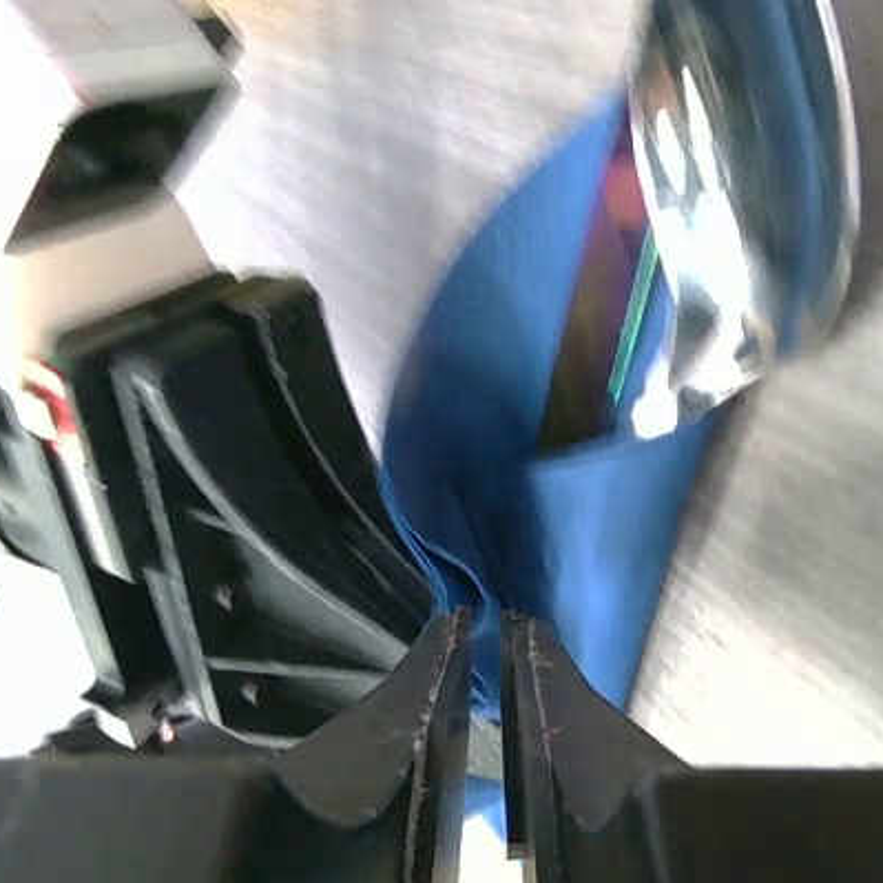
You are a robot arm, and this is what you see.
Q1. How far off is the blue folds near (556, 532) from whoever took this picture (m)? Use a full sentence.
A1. The blue folds near (556, 532) appears at a camera distance of 0.186 m.

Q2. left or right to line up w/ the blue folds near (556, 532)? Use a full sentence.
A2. Relative to the end effector, the blue folds near (556, 532) falls on the right.

